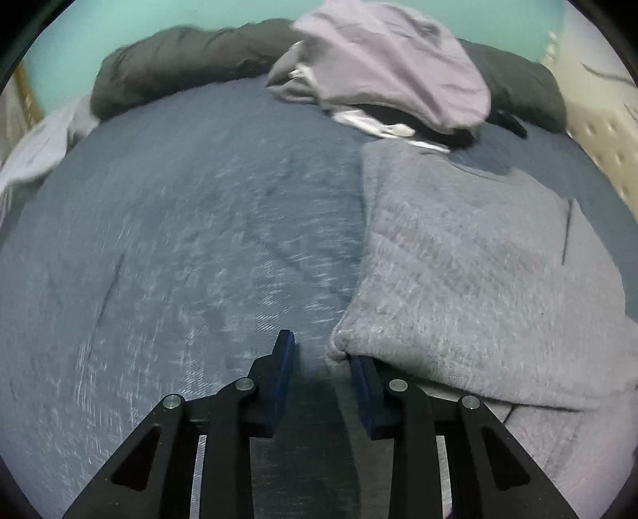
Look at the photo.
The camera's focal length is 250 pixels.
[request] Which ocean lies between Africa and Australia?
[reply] The Indian Ocean lies between Africa and Australia.
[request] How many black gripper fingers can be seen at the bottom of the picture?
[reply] Two
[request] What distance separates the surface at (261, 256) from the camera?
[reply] 18 centimetres
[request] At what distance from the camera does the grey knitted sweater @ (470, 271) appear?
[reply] 16 centimetres
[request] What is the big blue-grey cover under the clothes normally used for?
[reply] It is used to cover a bed and protect the mattress.
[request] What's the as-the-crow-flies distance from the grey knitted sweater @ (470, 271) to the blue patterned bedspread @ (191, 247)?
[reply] 22 centimetres
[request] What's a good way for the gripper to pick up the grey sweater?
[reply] Pinch a fold of fabric gently
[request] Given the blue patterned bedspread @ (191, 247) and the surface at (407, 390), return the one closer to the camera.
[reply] the surface at (407, 390)
